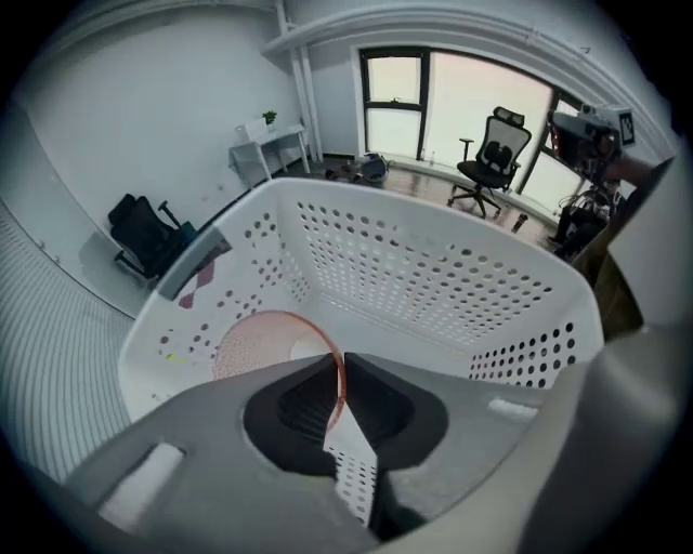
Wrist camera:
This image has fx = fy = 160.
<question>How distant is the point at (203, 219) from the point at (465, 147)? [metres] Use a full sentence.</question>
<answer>The segment joining the point at (465, 147) and the point at (203, 219) has a length of 3.29 metres.</answer>
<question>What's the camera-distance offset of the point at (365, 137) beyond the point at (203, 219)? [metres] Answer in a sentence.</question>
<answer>The distance from the camera to the point at (365, 137) minus the distance to the point at (203, 219) comes out to 0.62 metres.</answer>
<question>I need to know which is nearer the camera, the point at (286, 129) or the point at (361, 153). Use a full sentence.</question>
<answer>The point at (286, 129) and the point at (361, 153) differ in depth, and the closer of them is the point at (286, 129).</answer>
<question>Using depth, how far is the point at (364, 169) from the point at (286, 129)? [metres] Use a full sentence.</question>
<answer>The direct distance between the point at (364, 169) and the point at (286, 129) works out to 1.21 metres.</answer>
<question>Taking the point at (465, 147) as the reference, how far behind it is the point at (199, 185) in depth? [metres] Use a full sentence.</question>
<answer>Taking the point at (465, 147) as the reference, the point at (199, 185) is farther away by 0.22 metres.</answer>
